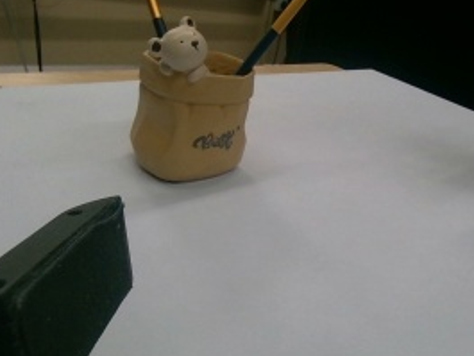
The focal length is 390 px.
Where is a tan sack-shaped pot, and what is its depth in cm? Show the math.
Location: (186, 129)
Edge pixels: (137, 109), (244, 123)
Size in pixels = sqrt((244 - 137)^2 + (123 - 109)^2) = 108 px
Real size ≈ 7.3 cm
Depth = focal length * real size / size in pixels = 390 * 7.3 / 108 = 26.4 cm
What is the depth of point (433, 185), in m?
0.362
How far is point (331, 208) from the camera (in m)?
0.291
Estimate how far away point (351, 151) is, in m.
0.391
